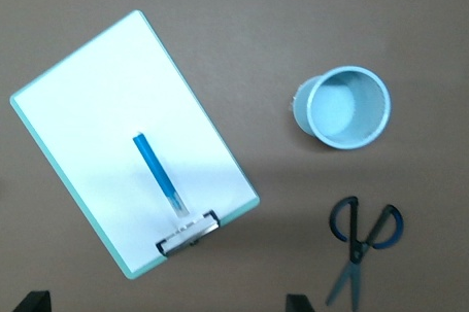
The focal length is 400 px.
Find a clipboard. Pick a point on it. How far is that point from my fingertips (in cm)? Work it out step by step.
Where the fingertips would meet: pixel (172, 304), depth ~ 16.4 cm
Clipboard: pixel (104, 107), depth ~ 54.7 cm
Forward = object depth - fingertip depth = 54.7 - 16.4 = 38.3 cm
Right of the fingertips ~ -11.8 cm
Down from the fingertips ~ -13.1 cm
Distance = sqrt(forward**2 + right**2 + down**2) = sqrt(38.3**2 + (-11.8)**2 + (-13.1)**2) = 42.2 cm
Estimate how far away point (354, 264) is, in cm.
54.9
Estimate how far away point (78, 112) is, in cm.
55.0
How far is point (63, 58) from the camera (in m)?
0.545
